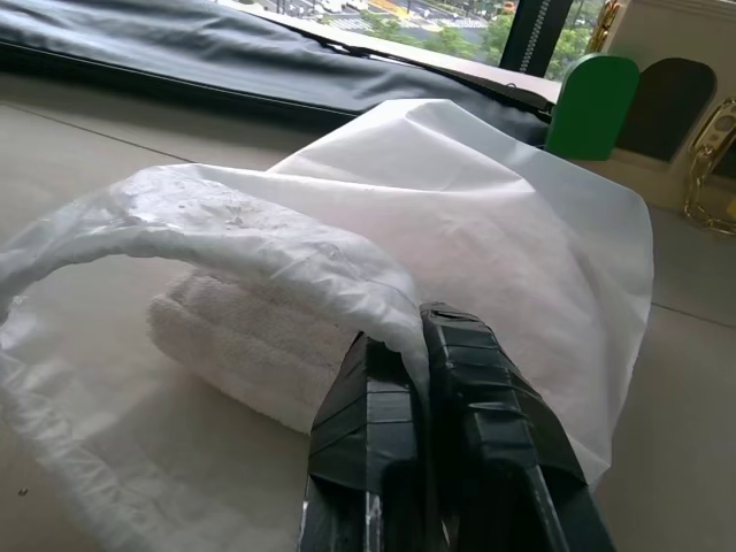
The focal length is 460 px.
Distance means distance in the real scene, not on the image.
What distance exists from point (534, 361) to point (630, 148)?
0.33m

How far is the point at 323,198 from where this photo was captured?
14.5cm

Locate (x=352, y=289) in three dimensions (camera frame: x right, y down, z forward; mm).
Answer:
(-1, 2, 72)

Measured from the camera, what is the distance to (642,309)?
14.9 centimetres

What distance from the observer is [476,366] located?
0.211 ft

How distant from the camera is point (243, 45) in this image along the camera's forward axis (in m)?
0.41

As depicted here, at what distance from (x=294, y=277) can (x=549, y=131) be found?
14.09 inches

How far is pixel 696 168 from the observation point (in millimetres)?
350

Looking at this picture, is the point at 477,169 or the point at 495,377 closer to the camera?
the point at 495,377

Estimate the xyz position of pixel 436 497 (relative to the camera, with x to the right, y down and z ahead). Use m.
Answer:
(0.011, 0.031, 0.064)

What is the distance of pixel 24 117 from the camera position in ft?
1.05

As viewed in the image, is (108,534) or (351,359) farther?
(108,534)

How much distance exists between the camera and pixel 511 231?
0.14 meters

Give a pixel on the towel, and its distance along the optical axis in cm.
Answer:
(247,334), 12.9 cm

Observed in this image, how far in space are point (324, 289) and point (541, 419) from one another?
0.04 m

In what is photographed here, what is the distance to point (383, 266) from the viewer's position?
0.265 feet

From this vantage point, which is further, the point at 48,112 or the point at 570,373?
the point at 48,112

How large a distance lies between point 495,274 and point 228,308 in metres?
0.08
